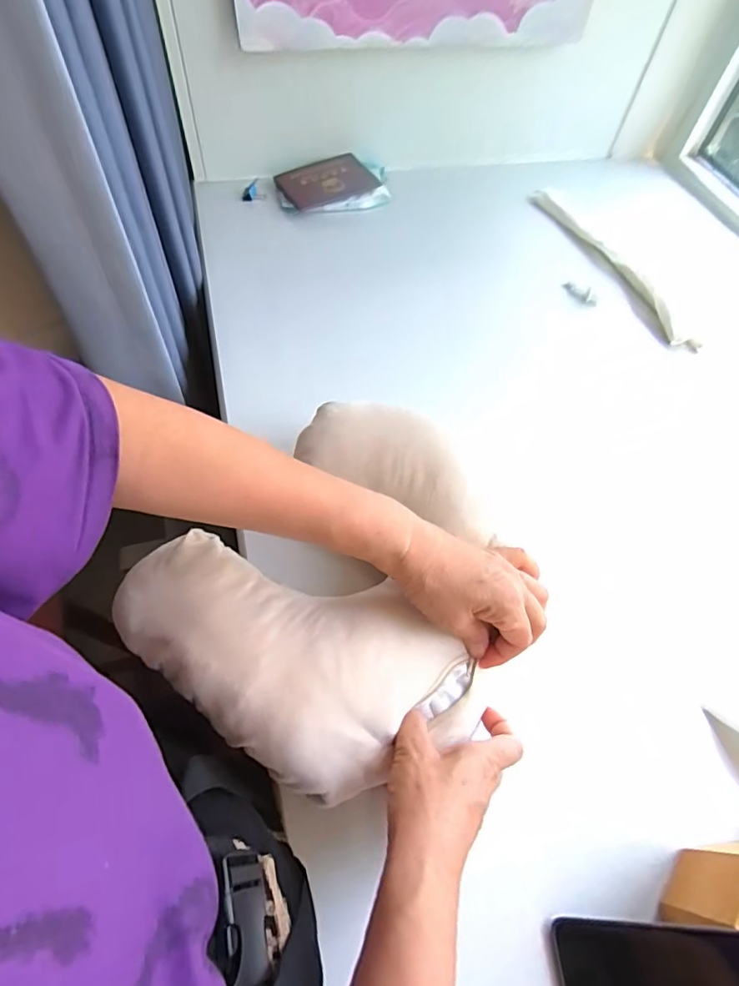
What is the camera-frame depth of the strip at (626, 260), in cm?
77.7
